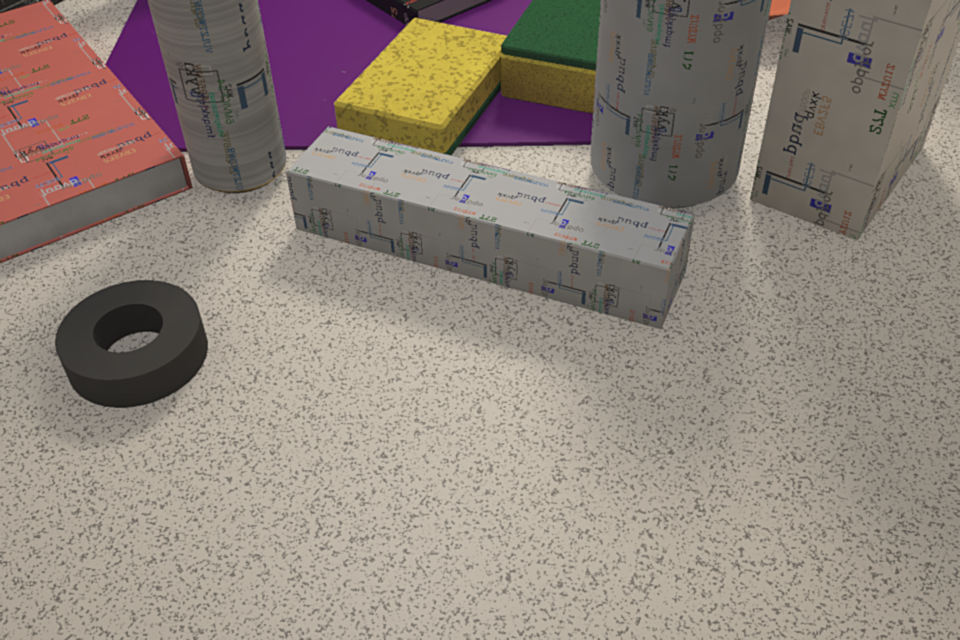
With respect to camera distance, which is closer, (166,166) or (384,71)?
(166,166)

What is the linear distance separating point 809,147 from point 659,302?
122mm

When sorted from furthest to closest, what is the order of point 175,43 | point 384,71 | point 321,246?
1. point 384,71
2. point 321,246
3. point 175,43

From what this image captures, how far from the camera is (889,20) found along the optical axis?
1.519ft

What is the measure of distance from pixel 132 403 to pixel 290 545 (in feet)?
0.362

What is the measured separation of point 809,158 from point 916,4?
0.098m

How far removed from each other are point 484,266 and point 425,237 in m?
0.033

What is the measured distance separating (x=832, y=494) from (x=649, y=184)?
194 mm

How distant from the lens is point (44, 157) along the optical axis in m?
0.571

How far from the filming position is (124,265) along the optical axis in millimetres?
540

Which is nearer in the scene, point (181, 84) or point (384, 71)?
point (181, 84)

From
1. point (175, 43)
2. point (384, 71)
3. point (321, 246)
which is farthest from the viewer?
point (384, 71)

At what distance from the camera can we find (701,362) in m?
0.483

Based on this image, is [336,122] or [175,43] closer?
[175,43]

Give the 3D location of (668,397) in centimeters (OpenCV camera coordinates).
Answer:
(8.5, 3.5, 46.8)

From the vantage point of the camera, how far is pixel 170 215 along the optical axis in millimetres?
569

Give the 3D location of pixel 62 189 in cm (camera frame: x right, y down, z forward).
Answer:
(-22.2, -7.0, 55.0)

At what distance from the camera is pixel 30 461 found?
0.449 m

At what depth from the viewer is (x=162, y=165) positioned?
22.39 inches

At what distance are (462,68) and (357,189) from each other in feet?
0.460

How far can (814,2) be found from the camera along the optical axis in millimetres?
479

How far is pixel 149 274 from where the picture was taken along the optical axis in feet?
1.754

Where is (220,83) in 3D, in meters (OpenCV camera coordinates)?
(-0.132, -0.120, 0.525)
